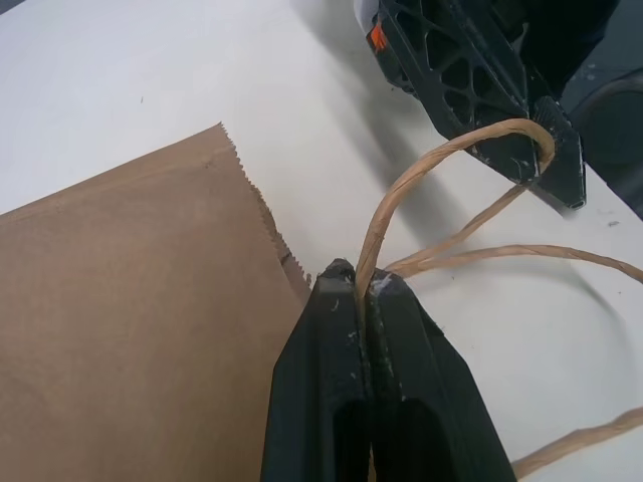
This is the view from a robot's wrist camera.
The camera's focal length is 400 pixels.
From this vantage point, how far off is pixel column 184, row 265 in cm?
Close to 10.8 cm.
Compare pixel column 383, row 18 with pixel column 323, row 336: which one is closer to the camera?
pixel column 323, row 336
Given pixel column 109, row 257 and pixel column 333, row 331, return the one farther from the camera.
I think pixel column 109, row 257.
Would you say pixel column 187, row 365 sits under 5 cm away from the camera?
No
What distance is pixel column 261, row 316 from the camera at in cm?
Close to 10.0 cm.
